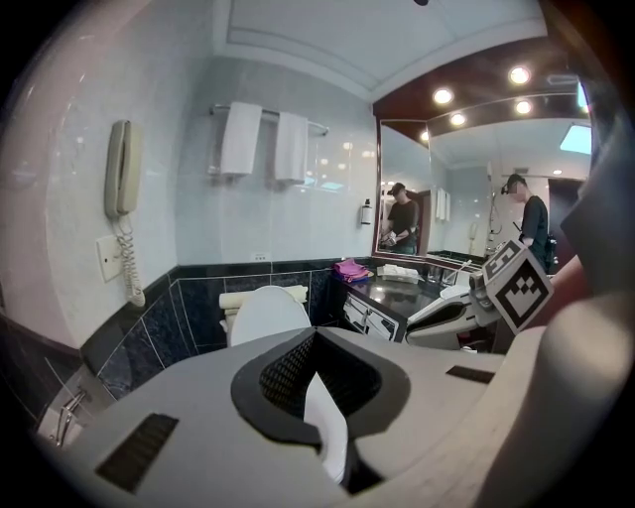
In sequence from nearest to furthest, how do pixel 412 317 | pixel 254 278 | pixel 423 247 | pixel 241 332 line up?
pixel 412 317 < pixel 241 332 < pixel 254 278 < pixel 423 247

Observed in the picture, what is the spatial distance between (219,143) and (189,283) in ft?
2.208

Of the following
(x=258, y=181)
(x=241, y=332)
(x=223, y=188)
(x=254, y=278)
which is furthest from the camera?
(x=254, y=278)

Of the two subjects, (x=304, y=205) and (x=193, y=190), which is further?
(x=304, y=205)

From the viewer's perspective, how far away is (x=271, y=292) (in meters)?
0.583

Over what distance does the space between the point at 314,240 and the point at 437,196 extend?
0.910 metres

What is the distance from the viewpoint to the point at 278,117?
0.563 metres

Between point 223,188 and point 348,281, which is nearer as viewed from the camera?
point 223,188

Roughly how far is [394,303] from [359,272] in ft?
0.983

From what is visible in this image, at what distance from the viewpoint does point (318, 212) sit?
2.669 ft

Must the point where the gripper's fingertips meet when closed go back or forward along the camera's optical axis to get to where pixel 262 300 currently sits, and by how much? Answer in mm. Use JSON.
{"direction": "forward", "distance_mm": 456}

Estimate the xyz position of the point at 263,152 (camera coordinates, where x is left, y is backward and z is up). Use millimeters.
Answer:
(245, -630, 483)

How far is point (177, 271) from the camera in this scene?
54.1 cm

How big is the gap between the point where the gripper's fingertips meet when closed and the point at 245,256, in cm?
67.1

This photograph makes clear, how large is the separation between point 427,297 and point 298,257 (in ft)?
2.243

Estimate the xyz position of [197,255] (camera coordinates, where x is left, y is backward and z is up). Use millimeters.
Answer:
(533, -590, -18)

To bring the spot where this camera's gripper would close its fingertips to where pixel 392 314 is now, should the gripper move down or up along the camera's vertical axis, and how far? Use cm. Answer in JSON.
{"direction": "down", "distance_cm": 18.5}

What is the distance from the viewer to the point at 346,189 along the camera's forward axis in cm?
86.6

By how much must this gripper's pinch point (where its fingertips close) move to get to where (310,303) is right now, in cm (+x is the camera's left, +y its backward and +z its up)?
(3.3, -78.2, -26.3)

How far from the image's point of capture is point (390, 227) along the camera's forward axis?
39.05 inches

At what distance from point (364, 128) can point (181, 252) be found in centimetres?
132.9

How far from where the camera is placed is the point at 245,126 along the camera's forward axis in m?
0.499

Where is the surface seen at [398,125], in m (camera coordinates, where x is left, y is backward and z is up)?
(-0.634, -0.842, 0.952)

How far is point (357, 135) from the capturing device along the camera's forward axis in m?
0.833

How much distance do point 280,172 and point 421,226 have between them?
0.964m

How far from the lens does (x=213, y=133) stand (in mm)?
510

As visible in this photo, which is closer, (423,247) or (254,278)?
(254,278)
